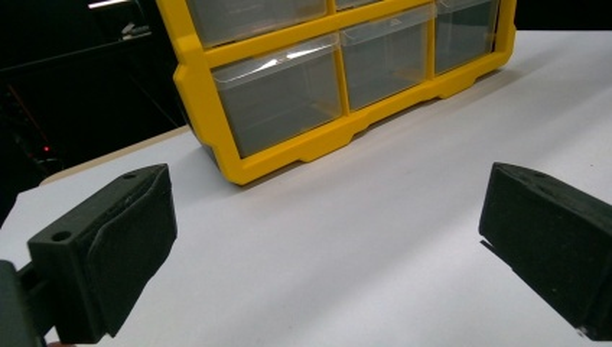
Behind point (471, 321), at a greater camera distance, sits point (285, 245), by 68mm.
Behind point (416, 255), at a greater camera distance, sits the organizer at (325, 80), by 103mm.
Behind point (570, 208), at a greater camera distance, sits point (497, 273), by 104mm.
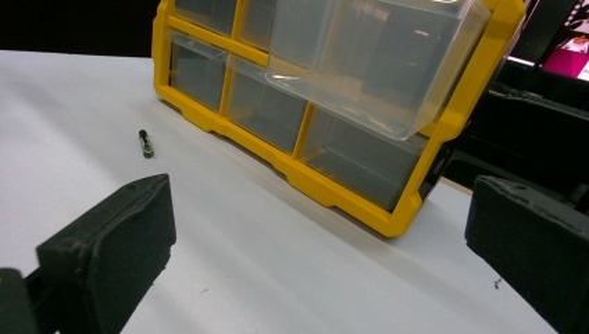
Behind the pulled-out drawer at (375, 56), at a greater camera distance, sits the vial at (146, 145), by 94mm.
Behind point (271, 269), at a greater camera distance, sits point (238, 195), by 70mm.
